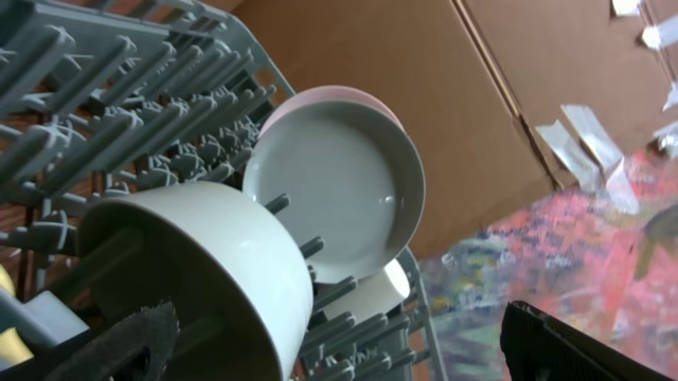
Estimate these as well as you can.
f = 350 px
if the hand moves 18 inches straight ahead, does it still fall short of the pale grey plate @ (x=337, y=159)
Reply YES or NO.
NO
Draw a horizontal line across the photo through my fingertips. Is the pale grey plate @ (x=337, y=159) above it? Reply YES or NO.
YES
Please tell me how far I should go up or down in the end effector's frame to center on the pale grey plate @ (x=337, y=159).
down: 2.2 inches
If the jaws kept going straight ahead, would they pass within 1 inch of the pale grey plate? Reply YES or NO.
NO
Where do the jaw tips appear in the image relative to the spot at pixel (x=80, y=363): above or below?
above
